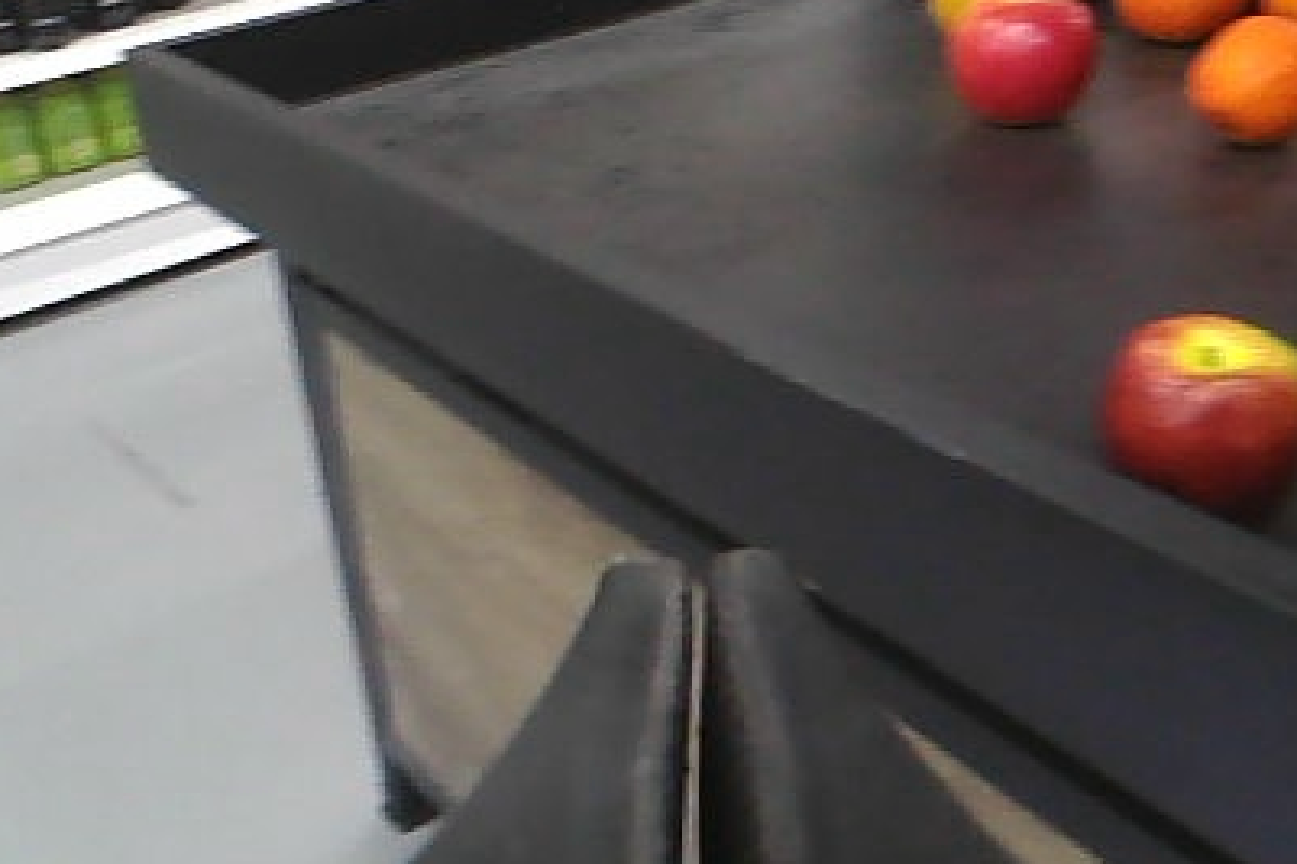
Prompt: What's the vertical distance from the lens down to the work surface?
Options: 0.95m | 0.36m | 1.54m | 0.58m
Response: 0.36m

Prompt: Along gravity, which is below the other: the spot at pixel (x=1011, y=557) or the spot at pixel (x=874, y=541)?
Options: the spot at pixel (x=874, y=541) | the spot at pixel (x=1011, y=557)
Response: the spot at pixel (x=874, y=541)

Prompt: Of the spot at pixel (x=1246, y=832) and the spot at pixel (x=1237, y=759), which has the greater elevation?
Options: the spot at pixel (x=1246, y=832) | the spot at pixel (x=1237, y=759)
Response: the spot at pixel (x=1237, y=759)

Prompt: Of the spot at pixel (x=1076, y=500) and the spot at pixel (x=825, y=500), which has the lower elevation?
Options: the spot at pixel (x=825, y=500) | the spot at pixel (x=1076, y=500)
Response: the spot at pixel (x=825, y=500)

